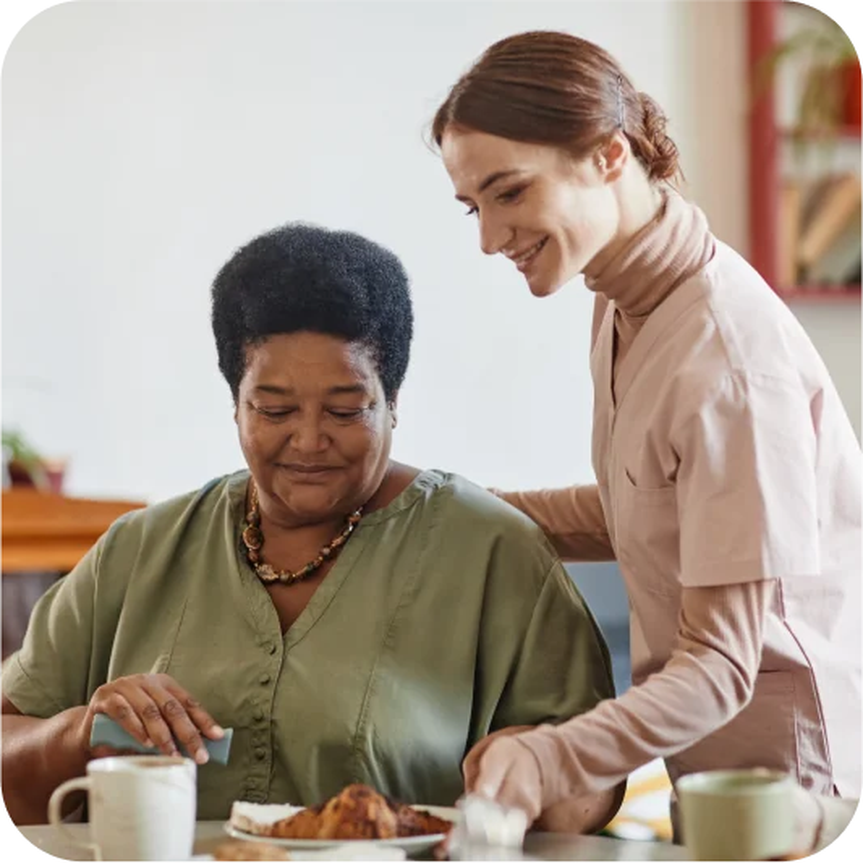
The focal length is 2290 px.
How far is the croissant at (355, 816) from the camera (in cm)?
192.6
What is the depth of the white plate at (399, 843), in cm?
190.5
